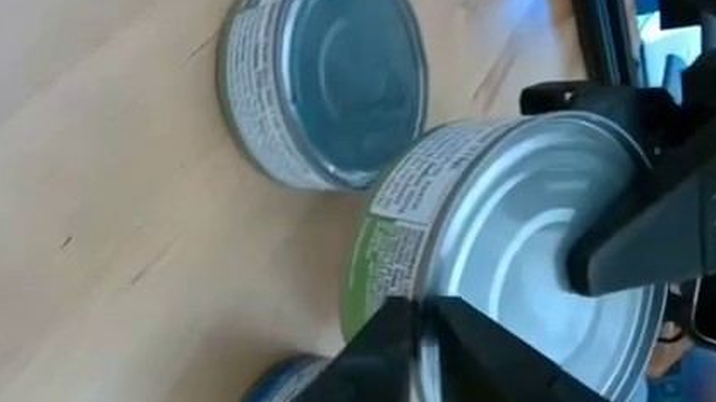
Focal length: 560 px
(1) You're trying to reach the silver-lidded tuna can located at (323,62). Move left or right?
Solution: Confirmed: left.
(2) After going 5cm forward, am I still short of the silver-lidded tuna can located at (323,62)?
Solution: yes
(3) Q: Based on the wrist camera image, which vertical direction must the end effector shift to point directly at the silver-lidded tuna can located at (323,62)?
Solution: Move the hand up.
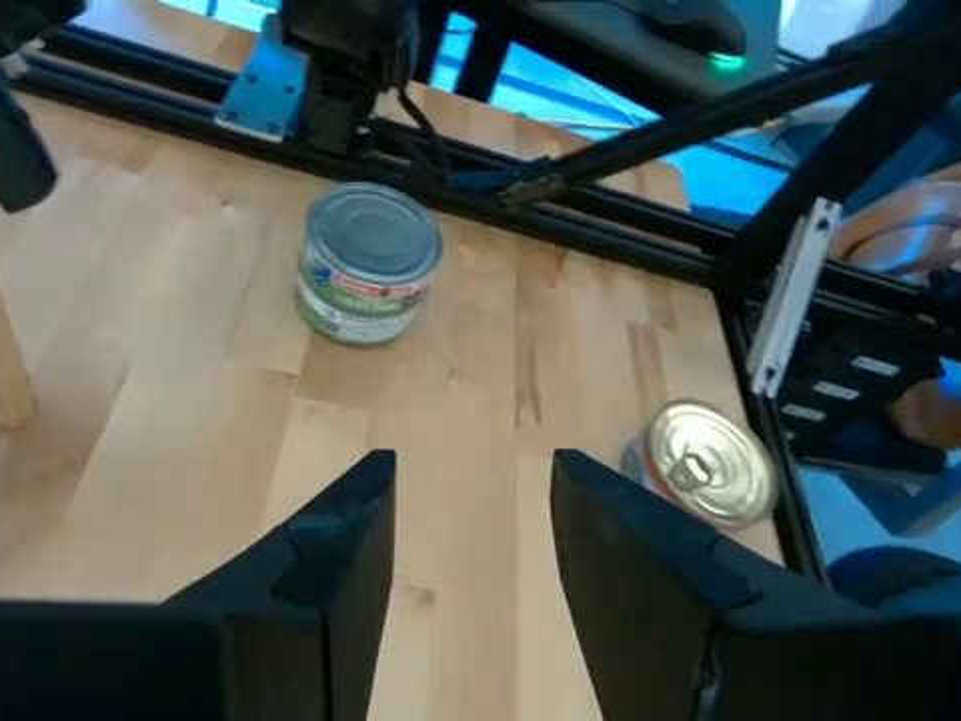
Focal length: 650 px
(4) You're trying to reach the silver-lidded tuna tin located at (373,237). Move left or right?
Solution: Confirmed: left.
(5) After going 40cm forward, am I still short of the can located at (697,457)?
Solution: no
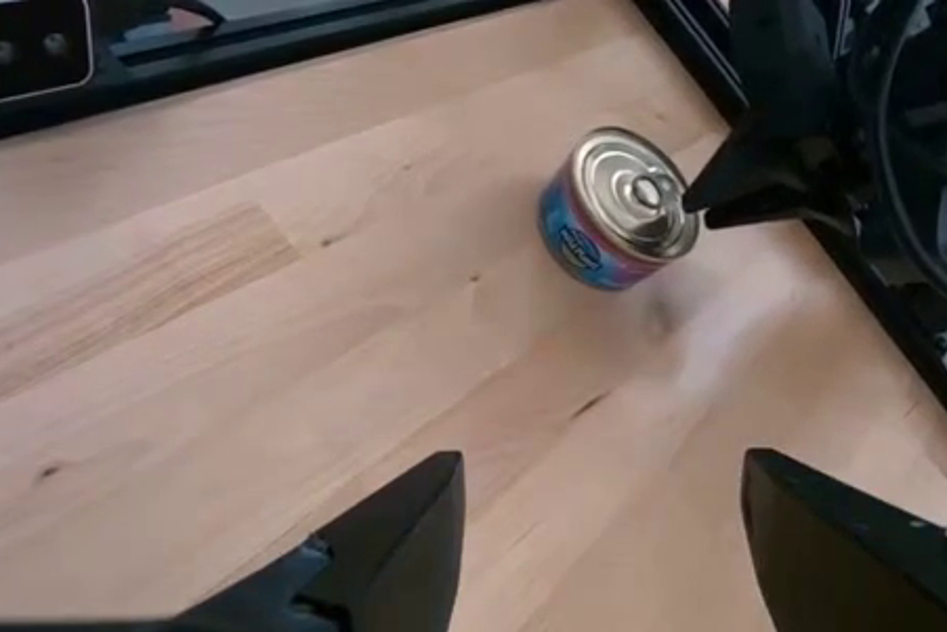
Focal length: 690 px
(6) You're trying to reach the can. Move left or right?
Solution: Confirmed: right.
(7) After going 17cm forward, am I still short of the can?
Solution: yes
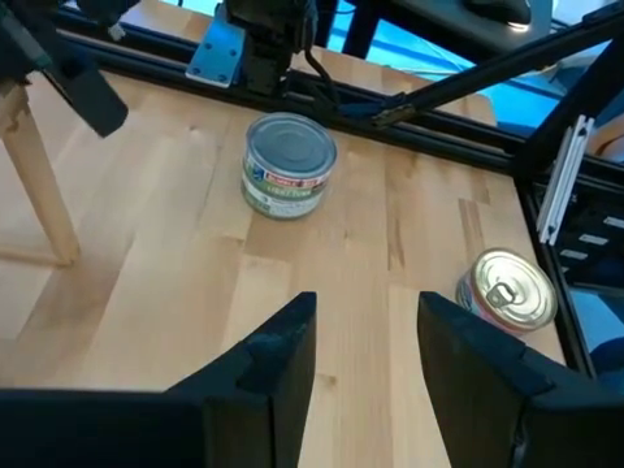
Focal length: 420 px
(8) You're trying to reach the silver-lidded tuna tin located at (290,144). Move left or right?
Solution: Confirmed: left.
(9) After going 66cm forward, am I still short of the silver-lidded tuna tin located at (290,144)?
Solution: no
